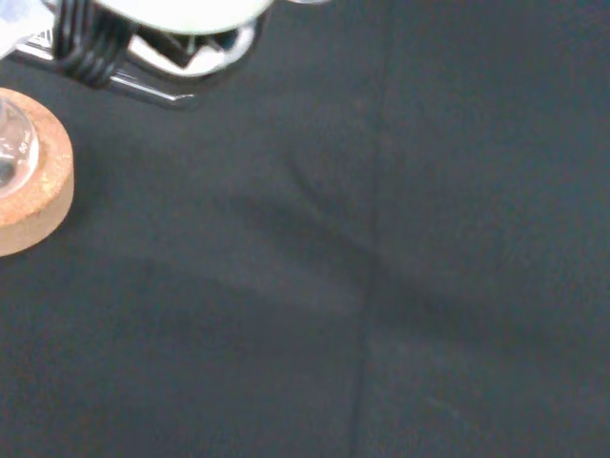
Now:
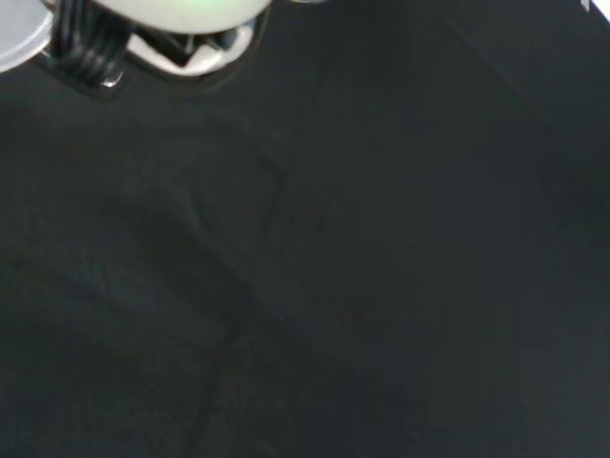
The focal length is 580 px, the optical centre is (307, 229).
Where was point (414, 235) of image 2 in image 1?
[540, 164]
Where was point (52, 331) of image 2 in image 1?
[201, 325]
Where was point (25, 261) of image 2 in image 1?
[160, 268]
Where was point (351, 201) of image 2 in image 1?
[459, 147]
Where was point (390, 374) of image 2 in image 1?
[560, 309]
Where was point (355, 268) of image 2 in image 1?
[484, 210]
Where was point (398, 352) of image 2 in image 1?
[563, 285]
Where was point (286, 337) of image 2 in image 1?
[431, 291]
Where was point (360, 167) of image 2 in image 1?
[458, 112]
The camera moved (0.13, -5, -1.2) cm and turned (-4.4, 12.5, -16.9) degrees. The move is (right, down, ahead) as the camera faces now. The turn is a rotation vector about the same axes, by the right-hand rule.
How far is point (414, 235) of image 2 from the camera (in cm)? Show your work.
Match in image 1: (540, 164)
Lens distortion: small
Corrected for the turn = (540, 164) rotated by (4.4, -12.5, 16.9) degrees = (420, 173)
Shift in y = 173 - 235 = -62 px
Pixels from centre = 173 - 229 = -56 px
Depth = (focal length · move down - pixels from centre · move ahead) / shift = (580 · (-5) - (-56) · (-1.2)) / (-62) = (-2900 - 67.2) / (-62) = -2967.2 / (-62) = 47.9 cm
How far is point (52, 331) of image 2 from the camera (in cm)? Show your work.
Match in image 1: (201, 325)
Lens distortion: small
Corrected for the turn = (201, 325) rotated by (4.4, -12.5, 16.9) degrees = (47, 229)
Shift in y = 229 - 331 = -102 px
Pixels from centre = 229 - 229 = 0 px
Depth = (focal length · move down - pixels from centre · move ahead) / shift = (580 · (-5) - 0 · (-1.2)) / (-102) = (-2900 - 0) / (-102) = -2900 / (-102) = 28.4 cm
